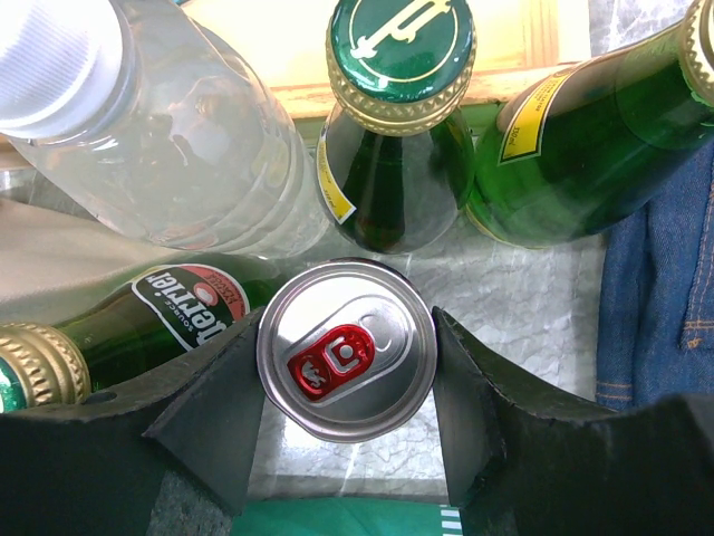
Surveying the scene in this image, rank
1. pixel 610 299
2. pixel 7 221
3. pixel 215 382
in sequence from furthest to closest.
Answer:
1. pixel 7 221
2. pixel 610 299
3. pixel 215 382

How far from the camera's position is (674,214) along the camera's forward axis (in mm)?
220

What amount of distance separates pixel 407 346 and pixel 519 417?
0.206 feet

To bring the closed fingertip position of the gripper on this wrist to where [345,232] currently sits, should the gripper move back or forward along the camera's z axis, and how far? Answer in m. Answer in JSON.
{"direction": "forward", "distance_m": 0.036}

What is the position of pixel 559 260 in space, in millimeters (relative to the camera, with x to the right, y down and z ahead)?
(114, -3, 257)

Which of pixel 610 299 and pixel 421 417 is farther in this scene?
pixel 421 417

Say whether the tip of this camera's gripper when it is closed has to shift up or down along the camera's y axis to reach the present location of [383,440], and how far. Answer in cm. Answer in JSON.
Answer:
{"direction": "down", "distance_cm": 8.6}

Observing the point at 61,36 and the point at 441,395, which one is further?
the point at 441,395

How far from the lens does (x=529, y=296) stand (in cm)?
25.8

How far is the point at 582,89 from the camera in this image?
0.414 ft

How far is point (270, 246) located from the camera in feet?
0.63

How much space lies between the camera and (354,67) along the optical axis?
0.08m

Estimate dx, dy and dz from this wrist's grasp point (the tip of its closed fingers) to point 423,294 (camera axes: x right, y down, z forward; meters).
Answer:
(0.040, -0.001, 0.112)

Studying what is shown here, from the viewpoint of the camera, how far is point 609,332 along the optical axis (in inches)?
9.32

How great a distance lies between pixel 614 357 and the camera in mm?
235

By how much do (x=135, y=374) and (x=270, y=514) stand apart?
166mm

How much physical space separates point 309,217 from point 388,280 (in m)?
0.09

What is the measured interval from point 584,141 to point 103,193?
13.2 cm

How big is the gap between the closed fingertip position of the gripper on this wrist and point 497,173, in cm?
8.2

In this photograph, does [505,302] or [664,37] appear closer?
[664,37]

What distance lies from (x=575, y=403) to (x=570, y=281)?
0.670 ft

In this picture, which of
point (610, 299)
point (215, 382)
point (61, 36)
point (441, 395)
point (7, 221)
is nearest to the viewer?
point (61, 36)

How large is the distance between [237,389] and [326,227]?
0.16m

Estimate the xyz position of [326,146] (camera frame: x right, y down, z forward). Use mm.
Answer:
(-12, -38, 139)

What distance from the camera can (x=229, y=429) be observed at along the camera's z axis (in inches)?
4.02

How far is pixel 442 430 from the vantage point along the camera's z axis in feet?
0.40

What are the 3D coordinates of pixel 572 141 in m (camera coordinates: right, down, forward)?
(0.063, -0.038, 0.132)
